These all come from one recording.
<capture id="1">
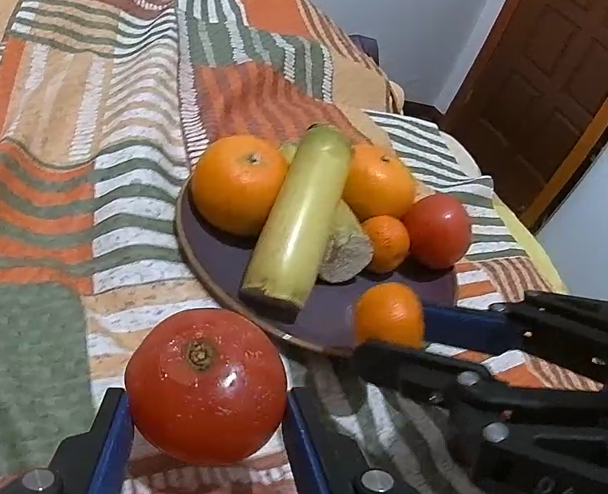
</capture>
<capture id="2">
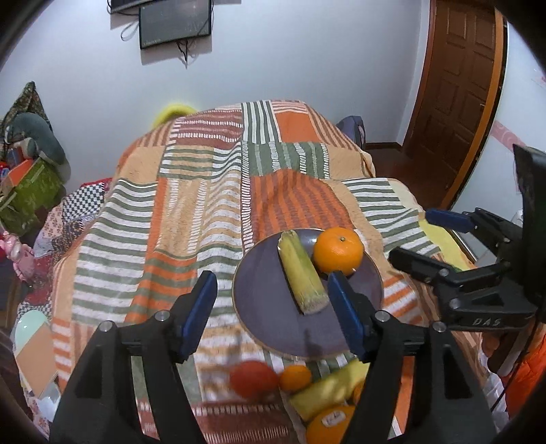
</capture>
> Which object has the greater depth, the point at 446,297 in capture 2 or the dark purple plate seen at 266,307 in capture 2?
dark purple plate seen at 266,307 in capture 2
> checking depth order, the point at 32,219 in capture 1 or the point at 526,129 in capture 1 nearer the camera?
point at 32,219 in capture 1
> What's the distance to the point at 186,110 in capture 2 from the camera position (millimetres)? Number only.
1041
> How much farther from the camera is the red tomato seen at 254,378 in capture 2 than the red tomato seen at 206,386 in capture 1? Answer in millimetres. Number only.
51
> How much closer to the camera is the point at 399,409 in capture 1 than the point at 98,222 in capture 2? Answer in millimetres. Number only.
46
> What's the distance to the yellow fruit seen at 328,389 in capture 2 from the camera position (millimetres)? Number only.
149
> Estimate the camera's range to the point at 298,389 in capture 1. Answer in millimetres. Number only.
113
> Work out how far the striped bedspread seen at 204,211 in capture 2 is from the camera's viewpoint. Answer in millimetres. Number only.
359
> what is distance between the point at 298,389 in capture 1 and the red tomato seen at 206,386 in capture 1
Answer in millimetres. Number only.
27
